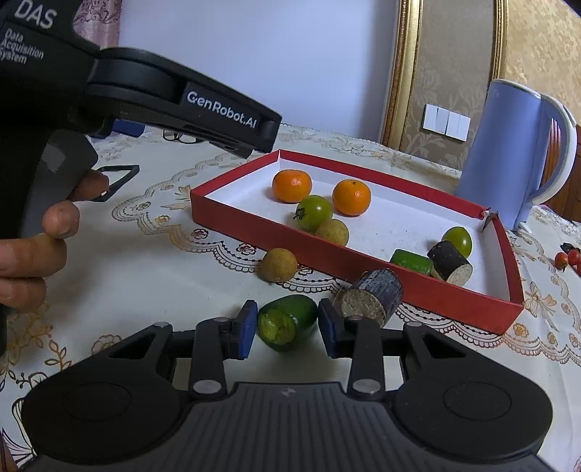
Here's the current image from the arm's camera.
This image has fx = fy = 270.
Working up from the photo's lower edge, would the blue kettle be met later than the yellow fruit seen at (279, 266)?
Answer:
yes
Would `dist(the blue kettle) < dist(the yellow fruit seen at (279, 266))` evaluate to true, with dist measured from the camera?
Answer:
no
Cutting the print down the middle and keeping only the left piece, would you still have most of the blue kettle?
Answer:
no
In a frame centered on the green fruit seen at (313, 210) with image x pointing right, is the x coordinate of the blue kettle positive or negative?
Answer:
positive
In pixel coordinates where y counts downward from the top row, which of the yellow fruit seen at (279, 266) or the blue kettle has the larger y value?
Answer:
the yellow fruit
